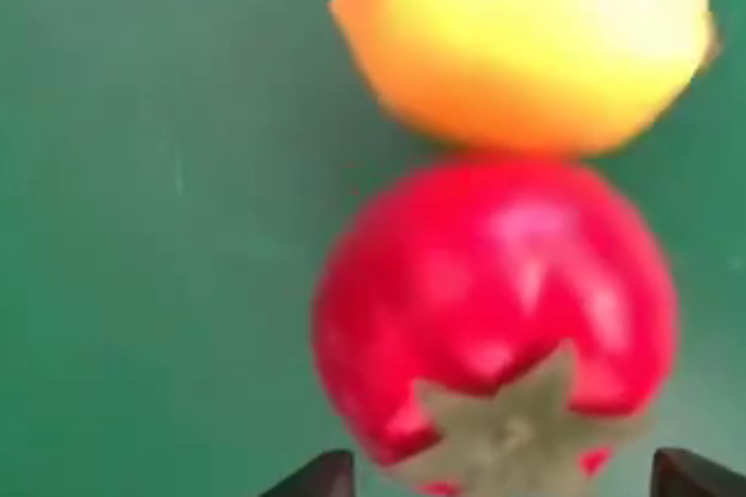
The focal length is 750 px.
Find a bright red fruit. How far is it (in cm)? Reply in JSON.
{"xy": [496, 330], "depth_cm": 11.5}
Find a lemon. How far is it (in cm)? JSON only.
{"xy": [533, 40], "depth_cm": 12.4}
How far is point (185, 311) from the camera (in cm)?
19.2
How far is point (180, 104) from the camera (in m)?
0.177
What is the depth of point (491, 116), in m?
0.133
